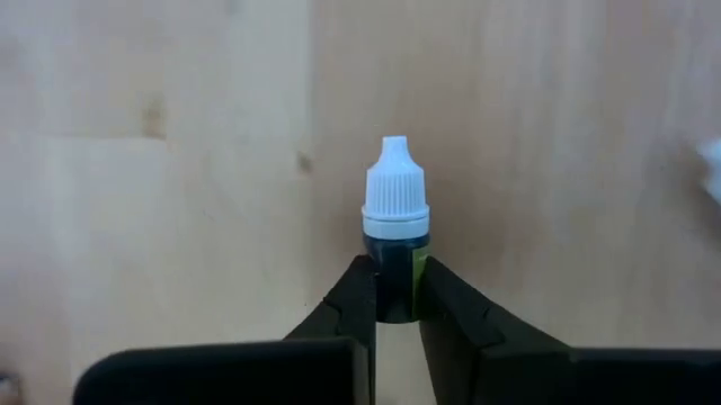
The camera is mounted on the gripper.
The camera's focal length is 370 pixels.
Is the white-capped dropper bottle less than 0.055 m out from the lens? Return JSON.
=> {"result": false}
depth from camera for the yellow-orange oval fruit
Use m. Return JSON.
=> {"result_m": null}
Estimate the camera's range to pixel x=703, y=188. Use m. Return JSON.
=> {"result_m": 0.096}
